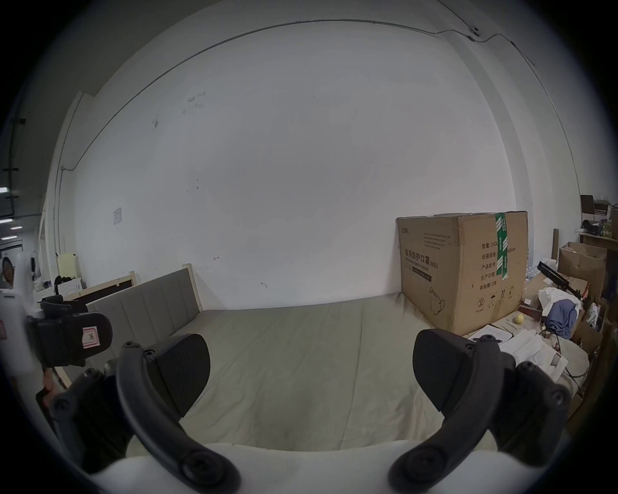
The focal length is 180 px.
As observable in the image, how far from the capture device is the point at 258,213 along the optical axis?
115.2 cm

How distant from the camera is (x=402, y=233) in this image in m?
1.029

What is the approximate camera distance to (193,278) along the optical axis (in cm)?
123.6

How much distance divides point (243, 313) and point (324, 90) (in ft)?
5.522

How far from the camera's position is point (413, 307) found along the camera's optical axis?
88.3 cm

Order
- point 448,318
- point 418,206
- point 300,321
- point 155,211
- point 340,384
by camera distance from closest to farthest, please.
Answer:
point 340,384, point 448,318, point 300,321, point 418,206, point 155,211

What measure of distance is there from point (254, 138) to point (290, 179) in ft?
1.358

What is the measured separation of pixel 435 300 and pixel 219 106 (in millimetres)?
1915

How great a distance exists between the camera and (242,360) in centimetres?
64.6

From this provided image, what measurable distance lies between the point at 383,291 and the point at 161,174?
78.38 inches

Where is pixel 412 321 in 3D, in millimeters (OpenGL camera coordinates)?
(506, -360, -757)

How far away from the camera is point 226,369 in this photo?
0.585 meters

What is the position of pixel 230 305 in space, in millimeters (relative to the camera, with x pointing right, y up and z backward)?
(-578, -428, -1241)

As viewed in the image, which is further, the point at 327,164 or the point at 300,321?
the point at 327,164

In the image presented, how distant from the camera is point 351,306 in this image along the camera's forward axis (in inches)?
41.75

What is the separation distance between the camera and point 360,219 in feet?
3.640

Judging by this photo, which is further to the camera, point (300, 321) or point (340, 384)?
point (300, 321)

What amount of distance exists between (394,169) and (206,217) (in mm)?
1337

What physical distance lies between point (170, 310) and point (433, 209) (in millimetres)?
1866

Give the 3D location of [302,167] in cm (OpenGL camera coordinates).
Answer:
(-3.9, 51.2, -109.7)

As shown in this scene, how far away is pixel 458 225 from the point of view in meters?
0.489

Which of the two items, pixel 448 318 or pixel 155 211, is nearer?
pixel 448 318

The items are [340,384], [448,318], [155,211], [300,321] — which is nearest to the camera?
[340,384]
